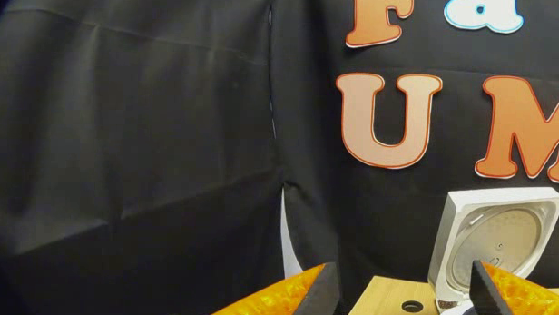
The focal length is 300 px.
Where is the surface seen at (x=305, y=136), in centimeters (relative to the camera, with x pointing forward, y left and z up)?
(95.9, -8.5, 7.8)

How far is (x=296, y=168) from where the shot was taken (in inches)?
39.02

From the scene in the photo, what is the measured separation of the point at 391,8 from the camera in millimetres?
714

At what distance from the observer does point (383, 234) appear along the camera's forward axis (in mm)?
838

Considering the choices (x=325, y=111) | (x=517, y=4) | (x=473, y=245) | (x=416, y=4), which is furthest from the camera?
(x=325, y=111)

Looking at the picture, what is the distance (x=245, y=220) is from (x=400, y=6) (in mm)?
837

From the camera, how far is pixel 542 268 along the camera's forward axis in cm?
48.8

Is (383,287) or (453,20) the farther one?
(383,287)

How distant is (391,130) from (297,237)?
557 mm

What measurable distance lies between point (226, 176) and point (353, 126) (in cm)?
40.0

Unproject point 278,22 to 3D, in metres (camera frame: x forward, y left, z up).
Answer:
(0.955, 0.045, 0.541)

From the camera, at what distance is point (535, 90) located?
1.568 ft

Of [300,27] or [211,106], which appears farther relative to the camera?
[300,27]

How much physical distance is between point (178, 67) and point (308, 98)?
0.457 meters

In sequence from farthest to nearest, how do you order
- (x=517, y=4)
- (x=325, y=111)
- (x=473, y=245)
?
(x=325, y=111) → (x=517, y=4) → (x=473, y=245)

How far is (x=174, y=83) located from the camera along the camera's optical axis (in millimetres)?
640

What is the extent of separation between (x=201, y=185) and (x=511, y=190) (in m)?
0.649

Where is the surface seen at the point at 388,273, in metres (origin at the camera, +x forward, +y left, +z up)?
(0.849, -0.331, -0.448)

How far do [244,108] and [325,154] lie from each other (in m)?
0.315

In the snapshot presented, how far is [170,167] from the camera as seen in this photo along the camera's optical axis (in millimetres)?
624

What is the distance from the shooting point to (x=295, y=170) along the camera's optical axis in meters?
0.994

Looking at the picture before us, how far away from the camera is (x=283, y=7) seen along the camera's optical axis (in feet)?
3.098
